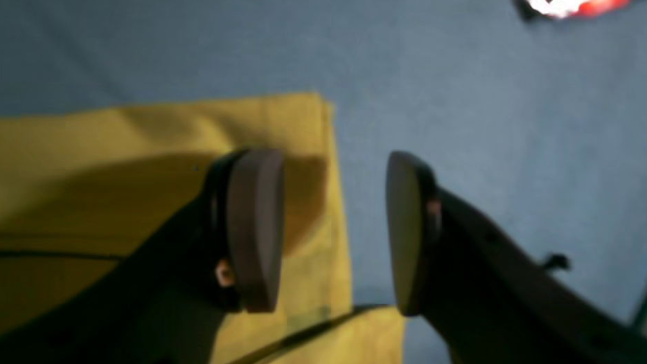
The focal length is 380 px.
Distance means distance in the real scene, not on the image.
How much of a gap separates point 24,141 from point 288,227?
0.090 meters

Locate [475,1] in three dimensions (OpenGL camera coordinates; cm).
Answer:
(6.1, 7.2, -15.3)

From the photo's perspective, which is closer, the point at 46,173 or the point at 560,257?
the point at 46,173

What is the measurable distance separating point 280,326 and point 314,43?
113mm

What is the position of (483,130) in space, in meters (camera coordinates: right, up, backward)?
(0.070, 0.022, -0.166)

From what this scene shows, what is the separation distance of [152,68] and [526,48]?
0.489 feet

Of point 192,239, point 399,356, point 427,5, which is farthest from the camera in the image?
point 399,356

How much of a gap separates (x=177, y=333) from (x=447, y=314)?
5.7 centimetres

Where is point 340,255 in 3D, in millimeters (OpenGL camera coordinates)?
(7, -31, -158)

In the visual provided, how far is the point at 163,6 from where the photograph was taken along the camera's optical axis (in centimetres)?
12.4

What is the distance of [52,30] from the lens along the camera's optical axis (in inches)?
4.61

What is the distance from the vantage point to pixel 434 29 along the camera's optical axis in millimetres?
150

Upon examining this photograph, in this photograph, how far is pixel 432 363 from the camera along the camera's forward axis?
18.6cm

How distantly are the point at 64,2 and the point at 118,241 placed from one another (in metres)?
0.076

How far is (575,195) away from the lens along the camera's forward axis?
190 mm

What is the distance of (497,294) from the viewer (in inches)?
2.55

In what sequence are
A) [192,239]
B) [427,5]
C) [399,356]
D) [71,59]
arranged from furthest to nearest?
1. [399,356]
2. [427,5]
3. [71,59]
4. [192,239]

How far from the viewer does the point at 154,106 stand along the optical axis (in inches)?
5.06

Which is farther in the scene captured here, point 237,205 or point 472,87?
point 472,87

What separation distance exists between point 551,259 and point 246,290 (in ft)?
0.572

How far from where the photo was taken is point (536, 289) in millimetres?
61

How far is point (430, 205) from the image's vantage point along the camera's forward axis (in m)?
0.083

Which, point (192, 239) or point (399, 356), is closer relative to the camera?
point (192, 239)
